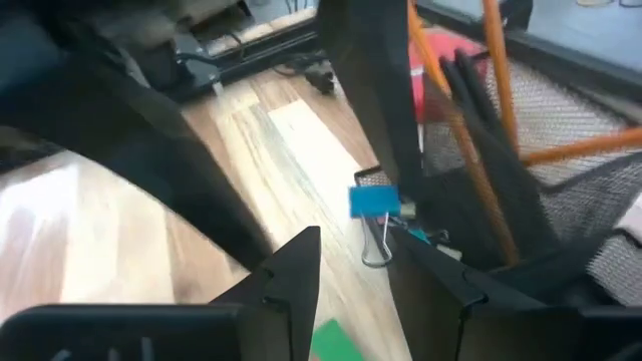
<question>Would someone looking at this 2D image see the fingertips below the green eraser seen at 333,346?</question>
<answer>no</answer>
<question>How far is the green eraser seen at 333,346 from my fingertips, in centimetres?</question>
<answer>10.9</answer>
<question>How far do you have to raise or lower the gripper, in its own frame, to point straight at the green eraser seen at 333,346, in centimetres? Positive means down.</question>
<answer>9.8</answer>
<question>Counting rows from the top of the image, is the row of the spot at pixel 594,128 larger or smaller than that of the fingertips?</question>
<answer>smaller</answer>
